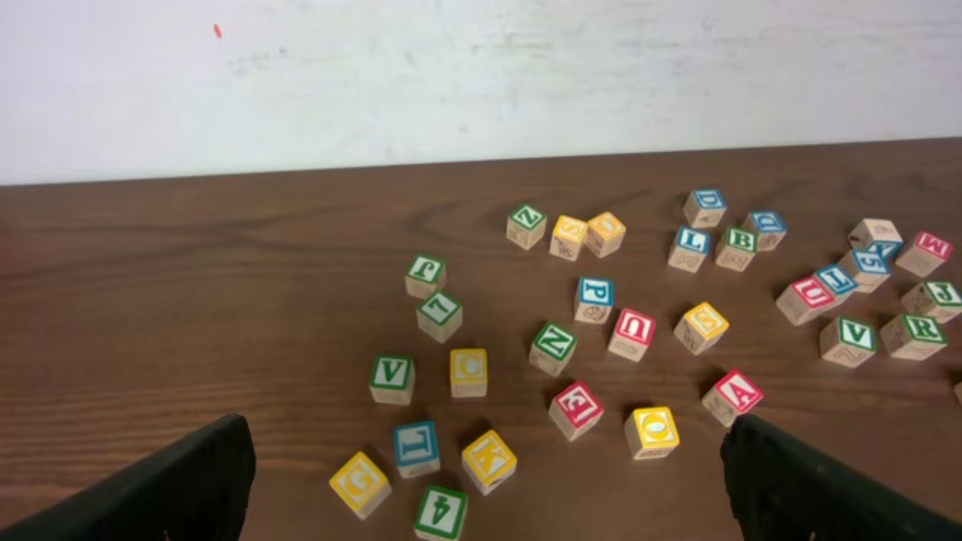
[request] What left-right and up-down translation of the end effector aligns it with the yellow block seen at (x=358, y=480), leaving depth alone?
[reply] left: 0.089 meters / down: 0.211 meters
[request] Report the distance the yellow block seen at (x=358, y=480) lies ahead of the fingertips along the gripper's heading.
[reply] 0.172 meters
